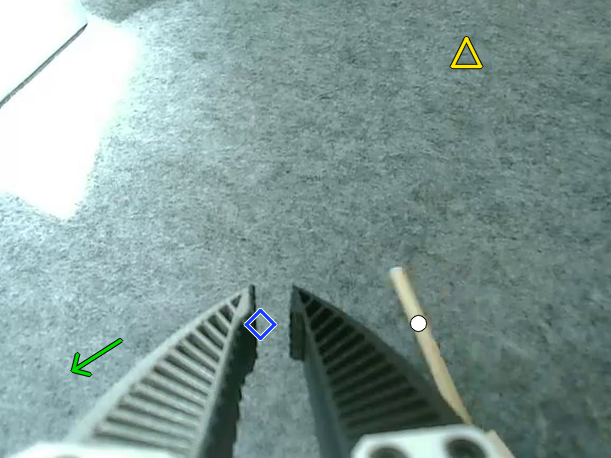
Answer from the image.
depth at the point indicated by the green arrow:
19 centimetres
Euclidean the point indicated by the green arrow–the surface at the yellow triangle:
27 centimetres
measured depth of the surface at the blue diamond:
20 centimetres
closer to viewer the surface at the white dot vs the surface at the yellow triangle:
the surface at the white dot
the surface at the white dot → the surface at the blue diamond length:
6 centimetres
